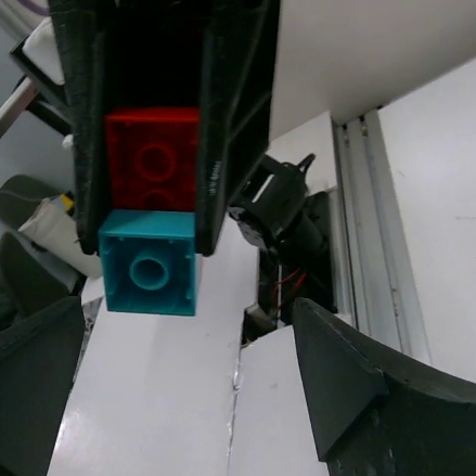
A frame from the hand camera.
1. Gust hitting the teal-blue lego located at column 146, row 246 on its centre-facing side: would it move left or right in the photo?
Left
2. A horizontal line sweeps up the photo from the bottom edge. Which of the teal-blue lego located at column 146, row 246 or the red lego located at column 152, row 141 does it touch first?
The teal-blue lego
